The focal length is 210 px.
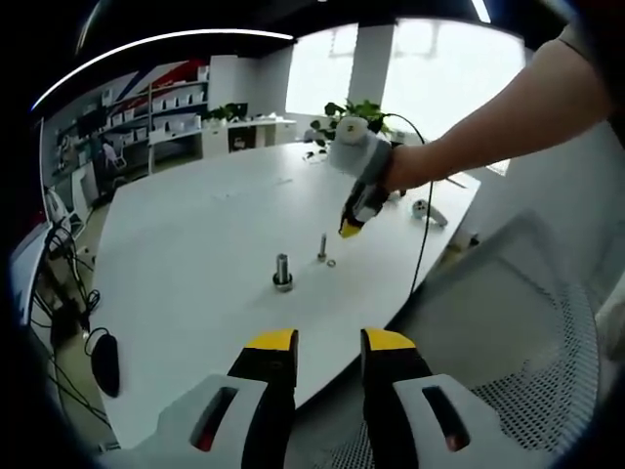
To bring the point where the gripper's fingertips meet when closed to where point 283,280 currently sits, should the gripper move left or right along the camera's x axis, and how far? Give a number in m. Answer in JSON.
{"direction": "left", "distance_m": 0.073}

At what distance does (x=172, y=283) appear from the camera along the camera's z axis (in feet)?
1.047

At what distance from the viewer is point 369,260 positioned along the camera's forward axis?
448 millimetres

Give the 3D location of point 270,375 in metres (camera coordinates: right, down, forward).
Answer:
(-0.023, 0.054, 0.067)

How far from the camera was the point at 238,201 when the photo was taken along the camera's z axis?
0.601 meters

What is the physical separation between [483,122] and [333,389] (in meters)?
0.386

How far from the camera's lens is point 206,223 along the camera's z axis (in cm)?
49.3

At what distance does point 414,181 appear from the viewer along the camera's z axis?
0.247 meters

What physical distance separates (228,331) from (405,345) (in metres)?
0.285

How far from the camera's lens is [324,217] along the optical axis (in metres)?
0.574

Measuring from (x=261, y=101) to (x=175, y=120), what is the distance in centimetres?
225.2

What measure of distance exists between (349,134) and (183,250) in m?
0.427

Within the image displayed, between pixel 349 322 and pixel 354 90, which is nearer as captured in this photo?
pixel 349 322

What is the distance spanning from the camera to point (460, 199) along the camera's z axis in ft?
2.935

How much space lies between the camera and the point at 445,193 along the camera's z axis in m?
0.919

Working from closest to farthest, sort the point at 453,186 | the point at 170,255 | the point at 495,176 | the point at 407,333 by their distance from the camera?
the point at 407,333 → the point at 170,255 → the point at 453,186 → the point at 495,176

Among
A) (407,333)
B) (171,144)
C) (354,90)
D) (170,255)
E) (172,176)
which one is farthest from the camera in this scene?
(171,144)

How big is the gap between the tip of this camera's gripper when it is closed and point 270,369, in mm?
58

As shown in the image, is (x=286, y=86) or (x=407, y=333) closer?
(x=407, y=333)

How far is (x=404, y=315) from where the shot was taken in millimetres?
341

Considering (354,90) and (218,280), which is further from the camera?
(354,90)

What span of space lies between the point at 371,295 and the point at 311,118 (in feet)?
13.288

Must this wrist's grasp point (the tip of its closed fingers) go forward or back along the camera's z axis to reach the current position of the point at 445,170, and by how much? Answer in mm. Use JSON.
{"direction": "forward", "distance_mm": 95}

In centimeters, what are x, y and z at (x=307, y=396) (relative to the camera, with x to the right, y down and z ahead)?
(-2.6, 20.5, 21.2)

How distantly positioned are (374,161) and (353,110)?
2.975 ft

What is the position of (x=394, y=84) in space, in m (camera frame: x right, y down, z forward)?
(0.895, -2.062, 2.099)

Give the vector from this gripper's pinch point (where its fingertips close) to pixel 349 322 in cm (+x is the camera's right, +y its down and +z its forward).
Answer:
(3.8, 8.6, 19.2)
